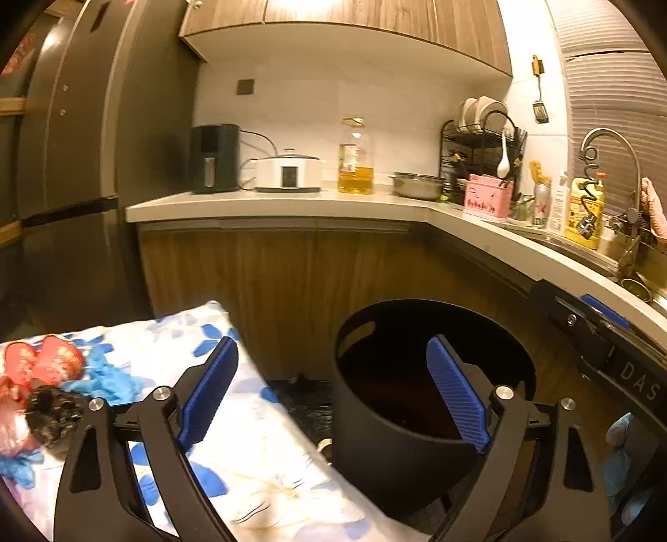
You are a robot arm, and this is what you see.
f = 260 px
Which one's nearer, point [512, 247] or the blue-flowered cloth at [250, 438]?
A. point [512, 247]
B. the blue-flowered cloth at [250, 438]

B

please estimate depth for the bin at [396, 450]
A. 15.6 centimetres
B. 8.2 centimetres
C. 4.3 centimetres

A

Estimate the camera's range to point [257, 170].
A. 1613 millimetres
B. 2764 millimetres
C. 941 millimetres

C

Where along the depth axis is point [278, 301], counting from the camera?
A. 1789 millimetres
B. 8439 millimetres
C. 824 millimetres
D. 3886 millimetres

C

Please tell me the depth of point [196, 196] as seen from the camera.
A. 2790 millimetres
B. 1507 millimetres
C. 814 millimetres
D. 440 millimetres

C

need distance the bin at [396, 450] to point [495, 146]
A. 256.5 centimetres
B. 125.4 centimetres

B

